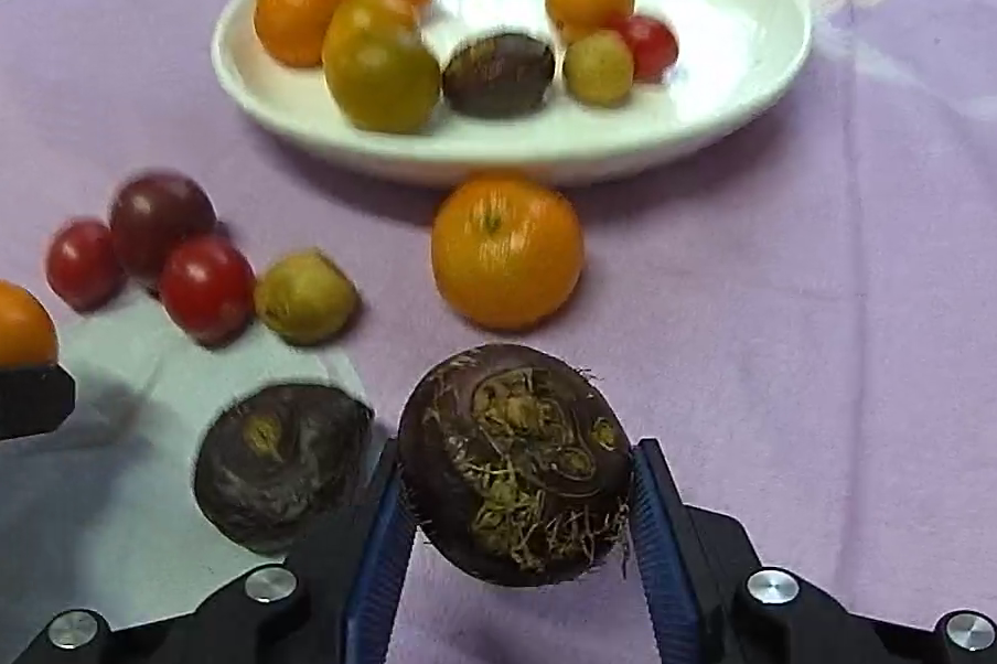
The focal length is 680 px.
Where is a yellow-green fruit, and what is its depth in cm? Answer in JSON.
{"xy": [302, 298], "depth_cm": 18.0}
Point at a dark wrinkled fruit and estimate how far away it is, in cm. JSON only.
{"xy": [511, 452], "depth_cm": 10.5}
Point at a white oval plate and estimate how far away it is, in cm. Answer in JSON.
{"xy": [738, 14], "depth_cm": 28.8}
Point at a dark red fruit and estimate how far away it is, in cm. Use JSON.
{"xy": [162, 209], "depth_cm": 19.2}
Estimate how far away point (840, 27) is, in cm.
29.1
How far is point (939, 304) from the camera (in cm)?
18.9
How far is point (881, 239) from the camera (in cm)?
20.9
